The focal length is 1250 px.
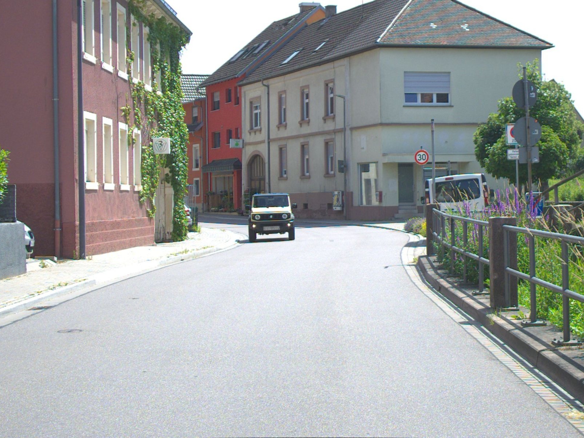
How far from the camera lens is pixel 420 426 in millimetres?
8274

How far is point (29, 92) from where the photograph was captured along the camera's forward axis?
28.9 metres

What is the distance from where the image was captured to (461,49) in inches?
2484

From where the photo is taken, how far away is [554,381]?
407 inches

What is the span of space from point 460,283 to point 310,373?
29.6 ft

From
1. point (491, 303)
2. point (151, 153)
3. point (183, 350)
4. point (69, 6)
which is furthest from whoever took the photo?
point (151, 153)

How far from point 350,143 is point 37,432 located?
5966 cm

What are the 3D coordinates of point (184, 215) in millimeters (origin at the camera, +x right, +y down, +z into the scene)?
(-3719, -130, 43530)

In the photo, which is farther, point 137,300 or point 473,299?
point 137,300

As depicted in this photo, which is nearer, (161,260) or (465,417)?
(465,417)

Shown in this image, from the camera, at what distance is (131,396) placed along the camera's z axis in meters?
9.50

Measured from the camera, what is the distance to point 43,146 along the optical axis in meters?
29.0

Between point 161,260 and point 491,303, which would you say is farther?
point 161,260

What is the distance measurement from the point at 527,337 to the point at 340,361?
7.12 feet

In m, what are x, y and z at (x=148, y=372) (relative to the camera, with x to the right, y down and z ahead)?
(-1.23, 1.30, 10.67)

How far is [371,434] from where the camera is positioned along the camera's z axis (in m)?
7.91

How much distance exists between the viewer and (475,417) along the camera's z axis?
8.56 metres

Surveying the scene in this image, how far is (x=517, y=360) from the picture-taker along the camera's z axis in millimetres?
11492

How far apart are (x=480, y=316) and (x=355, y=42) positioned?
5309 cm

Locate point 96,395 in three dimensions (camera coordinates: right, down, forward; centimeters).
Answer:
(-149, 133, 955)

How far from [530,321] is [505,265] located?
4.50 ft

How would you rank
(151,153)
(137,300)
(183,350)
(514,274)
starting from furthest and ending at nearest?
(151,153)
(137,300)
(514,274)
(183,350)

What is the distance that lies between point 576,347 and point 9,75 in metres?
20.3
